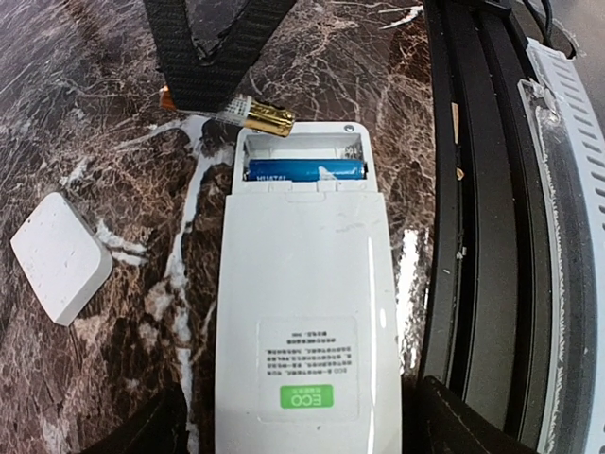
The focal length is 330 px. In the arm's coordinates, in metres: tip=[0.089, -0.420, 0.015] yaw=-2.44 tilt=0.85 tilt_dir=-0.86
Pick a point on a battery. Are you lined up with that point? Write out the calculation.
Battery: pixel (297, 170)
Where the gripper would land if it went straight down: (302, 400)
Error right in the image ≈ 0.001 m
Error up in the image ≈ 0.078 m
Image right, in the arm's axes = (cos(yaw), sin(yaw)) = (cos(-2.44), sin(-2.44)) = (-0.764, -0.645)
Image up, in the arm's axes = (-sin(yaw), cos(yaw)) = (0.645, -0.764)
Move = error right * image right + error up * image up = 0.001 * (-0.764, -0.645) + 0.078 * (0.645, -0.764) = (0.050, -0.060) m
New position = tip + move = (0.089, -0.420) + (0.050, -0.060) = (0.139, -0.480) m
Distance to move = sqrt(0.050^2 + (-0.060)^2) = 0.078 m
Lined up (within 0.02 m)? 0.078 >= 0.02, so no
